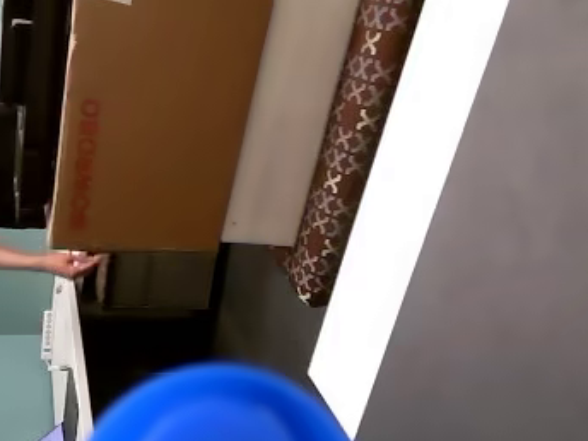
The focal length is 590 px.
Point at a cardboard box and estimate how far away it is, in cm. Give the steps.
Pixel: (171, 2)
Edge pixels: (67, 72), (253, 83)
Span in the image = sqrt((253 - 67)**2 + (83 - 72)**2) = 186 px
Physical span ~ 22.0 cm
Distance = focal length * physical span / span in the image = 590 * 22.0 / 186 = 69.8 cm
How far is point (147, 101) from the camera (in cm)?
70.1
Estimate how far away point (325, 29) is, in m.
0.731
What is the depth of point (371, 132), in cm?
72.3
